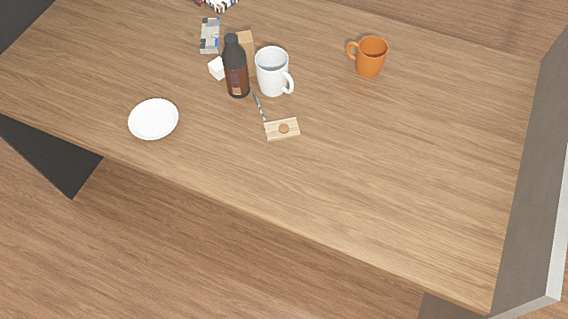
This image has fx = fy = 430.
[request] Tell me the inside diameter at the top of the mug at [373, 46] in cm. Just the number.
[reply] 6.7
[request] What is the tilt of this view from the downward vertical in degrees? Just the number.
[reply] 29
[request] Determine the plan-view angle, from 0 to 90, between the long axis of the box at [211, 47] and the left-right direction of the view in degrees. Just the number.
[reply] 89
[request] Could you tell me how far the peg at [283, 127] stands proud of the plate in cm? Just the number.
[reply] 0.6
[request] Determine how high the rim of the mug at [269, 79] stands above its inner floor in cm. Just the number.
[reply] 9.1
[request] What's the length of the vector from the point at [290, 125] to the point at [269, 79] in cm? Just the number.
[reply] 11.5
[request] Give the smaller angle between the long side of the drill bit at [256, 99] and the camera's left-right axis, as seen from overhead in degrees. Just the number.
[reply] 70
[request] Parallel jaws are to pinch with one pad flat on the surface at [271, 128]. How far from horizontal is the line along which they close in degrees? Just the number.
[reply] 89
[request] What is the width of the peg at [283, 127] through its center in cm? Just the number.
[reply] 2.4
